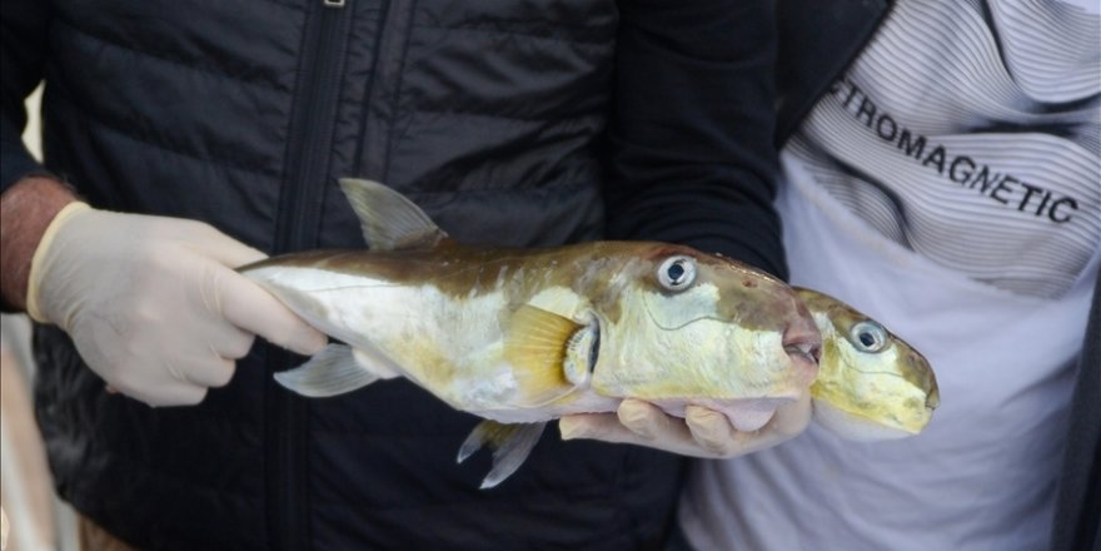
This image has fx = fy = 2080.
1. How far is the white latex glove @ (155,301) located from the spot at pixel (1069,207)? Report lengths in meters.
~0.527 meters
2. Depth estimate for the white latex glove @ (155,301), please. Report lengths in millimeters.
~1170 millimeters
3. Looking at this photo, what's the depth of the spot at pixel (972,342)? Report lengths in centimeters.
~126.5 centimeters
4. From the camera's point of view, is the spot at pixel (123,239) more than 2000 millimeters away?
no
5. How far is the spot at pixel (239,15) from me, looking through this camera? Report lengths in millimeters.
~1177 millimeters
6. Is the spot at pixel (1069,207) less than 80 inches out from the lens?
yes
